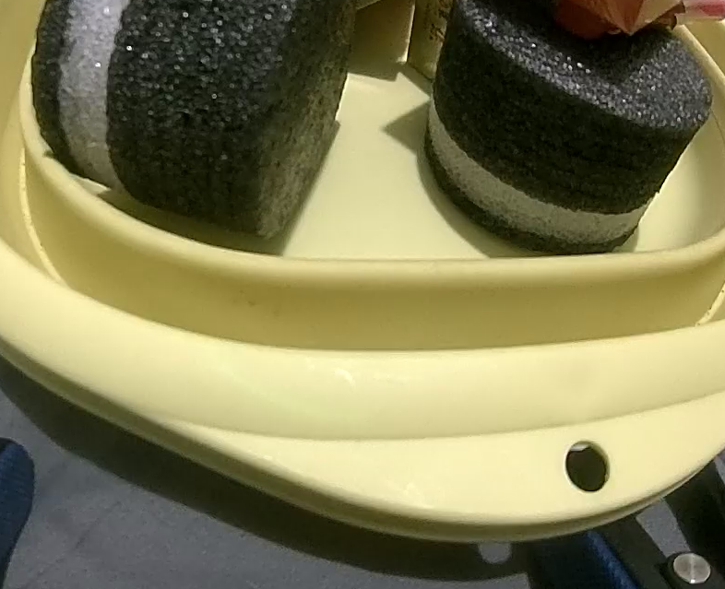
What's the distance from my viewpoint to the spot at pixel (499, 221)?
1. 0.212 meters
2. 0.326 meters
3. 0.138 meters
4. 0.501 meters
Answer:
3
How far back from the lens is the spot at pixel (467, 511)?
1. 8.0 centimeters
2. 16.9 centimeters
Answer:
1
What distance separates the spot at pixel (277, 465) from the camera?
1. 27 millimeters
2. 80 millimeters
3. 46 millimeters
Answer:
2
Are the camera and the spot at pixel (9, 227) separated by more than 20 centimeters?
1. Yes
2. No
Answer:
2
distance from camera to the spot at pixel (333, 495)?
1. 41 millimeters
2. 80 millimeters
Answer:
2
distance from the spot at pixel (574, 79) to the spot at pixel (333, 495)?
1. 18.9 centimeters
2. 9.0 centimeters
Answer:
2
